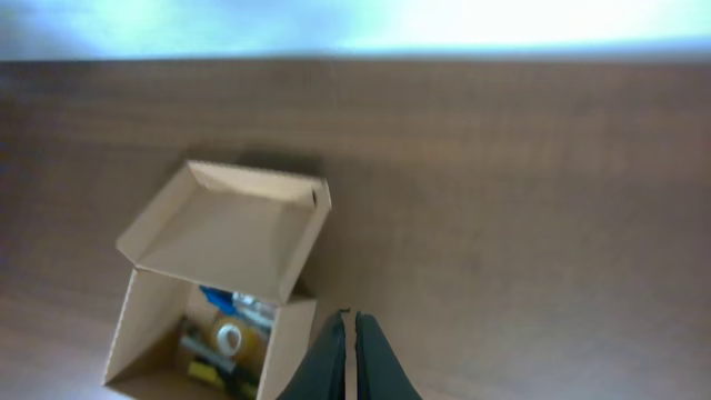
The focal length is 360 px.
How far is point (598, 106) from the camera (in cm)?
40.8
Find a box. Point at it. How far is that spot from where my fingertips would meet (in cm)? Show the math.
Where the fingertips would meet: pixel (351, 331), depth: about 9.5 cm
Box: pixel (223, 233), depth: about 42.3 cm
Ahead = object depth - fingertip depth = 42.3 - 9.5 = 32.8 cm
Right of the fingertips: about -15.1 cm
Down from the fingertips: about 0.6 cm
Total distance = sqrt(ahead^2 + right^2 + down^2) = sqrt(32.8^2 + (-15.1)^2 + 0.6^2) = 36.1 cm
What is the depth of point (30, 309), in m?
0.564
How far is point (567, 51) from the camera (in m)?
0.428
